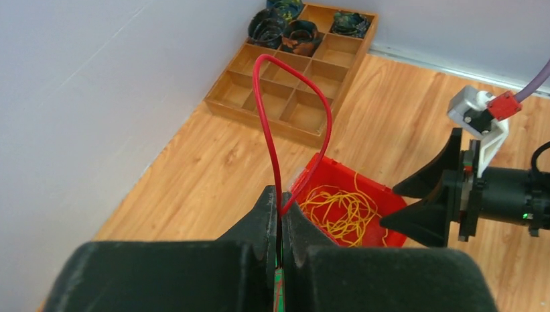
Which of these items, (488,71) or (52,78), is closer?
(52,78)

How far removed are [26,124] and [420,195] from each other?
1.770ft

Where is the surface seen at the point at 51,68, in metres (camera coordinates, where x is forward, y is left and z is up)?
(0.393, 0.301, 0.117)

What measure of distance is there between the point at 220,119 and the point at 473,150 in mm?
480

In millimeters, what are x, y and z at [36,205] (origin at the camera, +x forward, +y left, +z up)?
(441, 362, -75)

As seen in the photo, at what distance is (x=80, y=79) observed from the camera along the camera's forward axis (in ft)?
1.406

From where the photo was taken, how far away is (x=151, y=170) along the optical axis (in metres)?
0.600

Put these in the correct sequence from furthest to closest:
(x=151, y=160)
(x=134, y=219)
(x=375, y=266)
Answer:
(x=151, y=160)
(x=134, y=219)
(x=375, y=266)

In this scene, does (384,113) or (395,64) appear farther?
(395,64)

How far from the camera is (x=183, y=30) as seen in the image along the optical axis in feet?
1.804

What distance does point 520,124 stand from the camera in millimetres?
505

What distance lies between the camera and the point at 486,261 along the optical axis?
414 mm

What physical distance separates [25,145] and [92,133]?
0.090m

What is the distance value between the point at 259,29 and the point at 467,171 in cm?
54.0

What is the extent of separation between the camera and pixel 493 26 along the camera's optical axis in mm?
549

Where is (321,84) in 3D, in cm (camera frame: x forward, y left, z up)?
(61.4, -9.8, 15.2)

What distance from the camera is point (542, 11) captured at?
1.613ft

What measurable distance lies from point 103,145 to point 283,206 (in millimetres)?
487

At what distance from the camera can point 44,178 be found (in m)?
0.437

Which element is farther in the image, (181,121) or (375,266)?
(181,121)

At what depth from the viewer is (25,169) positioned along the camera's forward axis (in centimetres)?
41.1

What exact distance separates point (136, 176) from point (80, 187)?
109 millimetres

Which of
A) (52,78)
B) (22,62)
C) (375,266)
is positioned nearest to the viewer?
(375,266)
